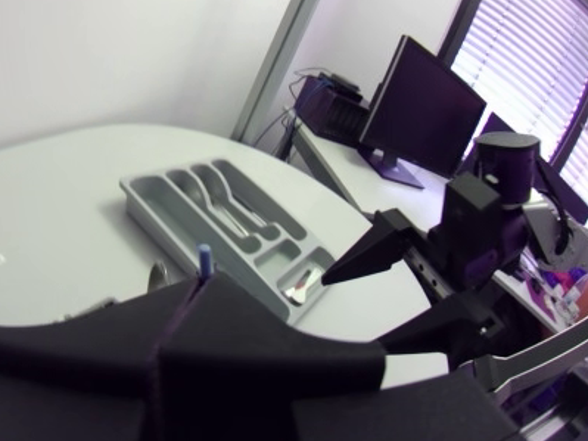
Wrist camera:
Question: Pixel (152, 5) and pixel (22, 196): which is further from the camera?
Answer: Pixel (152, 5)

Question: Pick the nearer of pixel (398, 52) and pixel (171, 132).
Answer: Pixel (171, 132)

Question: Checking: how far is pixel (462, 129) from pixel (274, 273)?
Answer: Around 1298 millimetres

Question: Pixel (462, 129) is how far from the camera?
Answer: Around 1422 millimetres

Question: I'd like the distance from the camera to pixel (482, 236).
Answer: Around 224 millimetres

